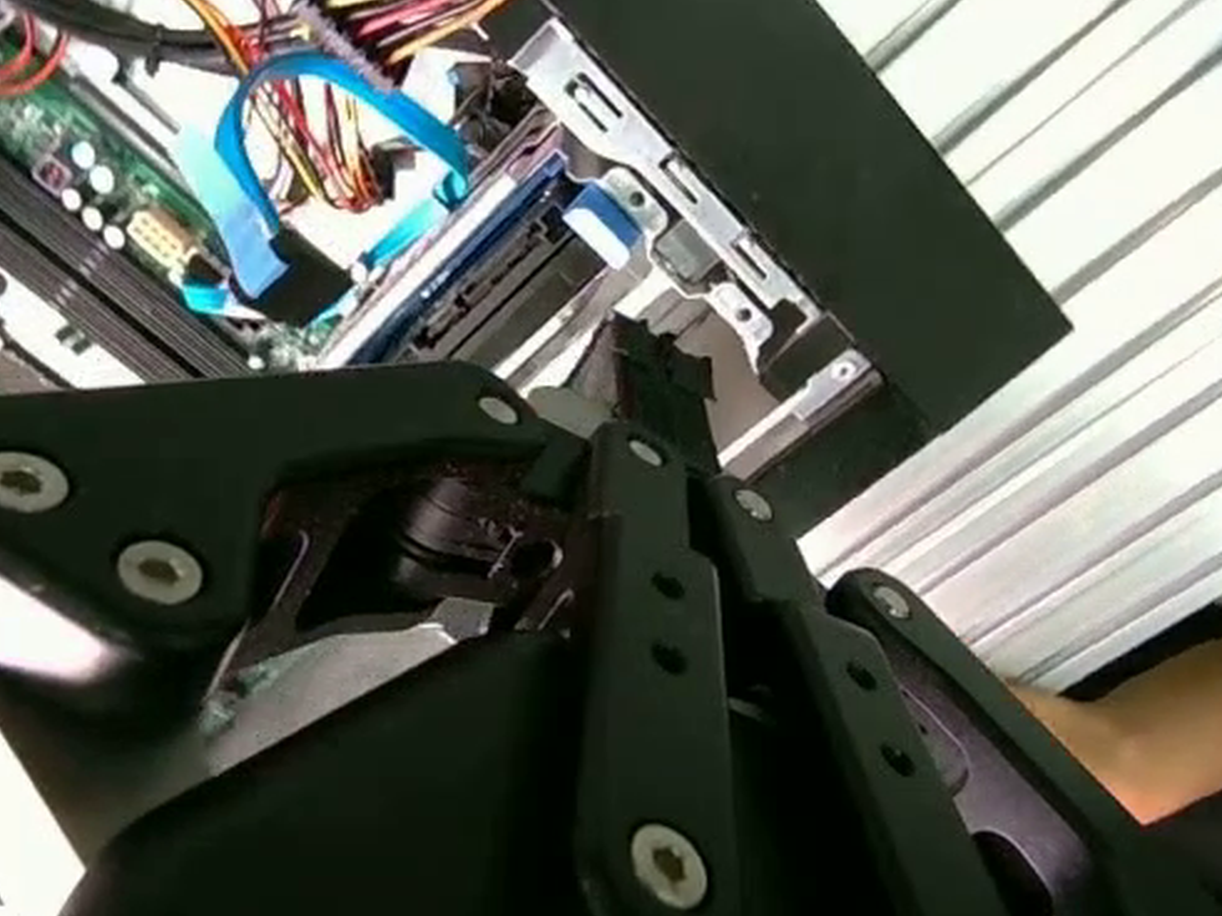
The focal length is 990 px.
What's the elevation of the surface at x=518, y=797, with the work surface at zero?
It's 0.318 m up.
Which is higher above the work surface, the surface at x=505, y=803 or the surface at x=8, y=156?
It's the surface at x=505, y=803.
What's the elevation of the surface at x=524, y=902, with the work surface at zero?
Its height is 0.326 m.
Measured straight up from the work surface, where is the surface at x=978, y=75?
Its height is 0.000 m.
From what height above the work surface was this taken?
It's 0.371 m up.
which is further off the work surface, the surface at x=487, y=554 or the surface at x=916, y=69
It's the surface at x=487, y=554.
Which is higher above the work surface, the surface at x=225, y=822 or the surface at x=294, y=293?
The surface at x=225, y=822 is higher.
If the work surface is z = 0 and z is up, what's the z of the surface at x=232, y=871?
Its height is 0.331 m.
